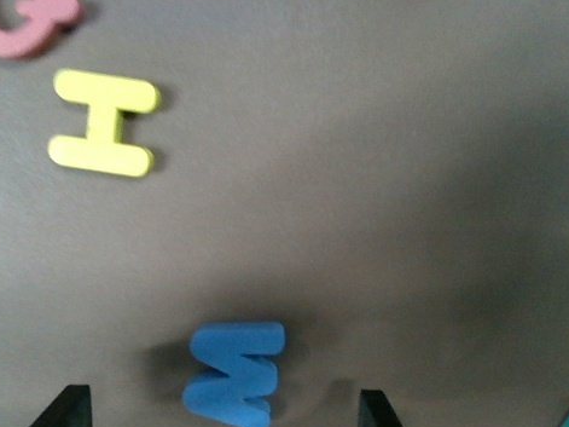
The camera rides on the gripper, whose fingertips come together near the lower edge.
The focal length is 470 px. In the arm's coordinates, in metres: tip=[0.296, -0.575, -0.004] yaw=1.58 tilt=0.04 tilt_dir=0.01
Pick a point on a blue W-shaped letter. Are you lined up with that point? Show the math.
Blue W-shaped letter: pixel (225, 394)
Going straight down, the gripper lands at: (225, 413)
Gap right in the picture ≈ 0.000 m
Gap up in the picture ≈ 0.008 m
Picture right, in the arm's axes = (cos(yaw), sin(yaw)) = (cos(1.58), sin(1.58)) = (-0.009, 1.000)
Picture up, in the arm's axes = (-sin(yaw), cos(yaw)) = (-1.000, -0.009)
Move = gap right · picture right + gap up · picture up = 0.000 · (-0.009, 1.000) + 0.008 · (-1.000, -0.009) = (-0.008, 0.000) m
Target = tip + move = (0.296, -0.575) + (-0.008, 0.000) = (0.288, -0.575) m
Length of the move = √((-0.008)² + 0.000²) = 0.008 m
Lined up (within 0.02 m)? 0.008 < 0.02, so yes
